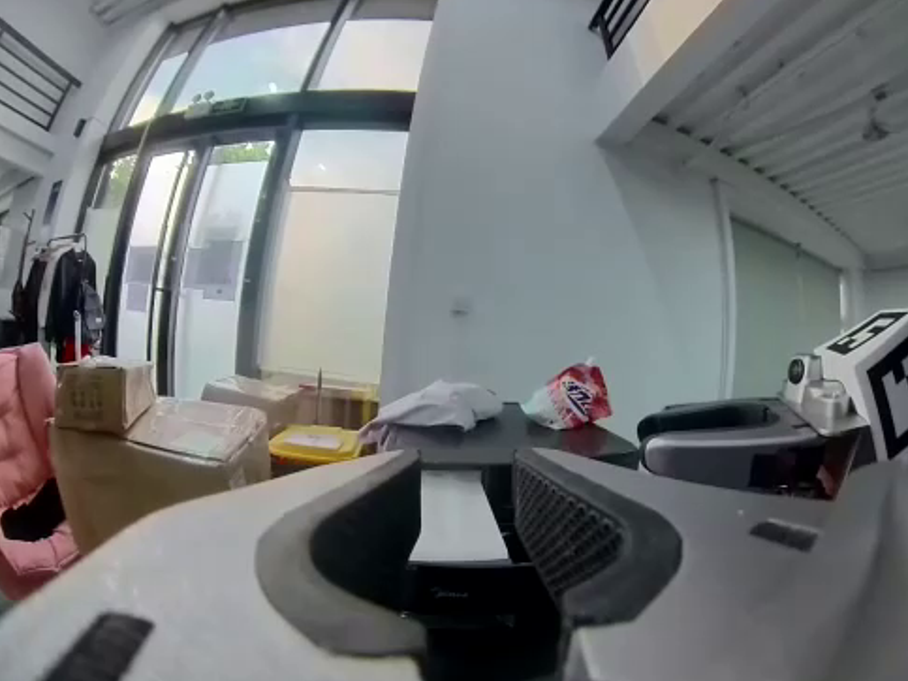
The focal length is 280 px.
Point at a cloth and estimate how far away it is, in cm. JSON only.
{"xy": [446, 403], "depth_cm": 69.0}
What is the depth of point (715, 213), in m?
1.707
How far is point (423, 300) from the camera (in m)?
1.407
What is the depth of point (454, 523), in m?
0.372
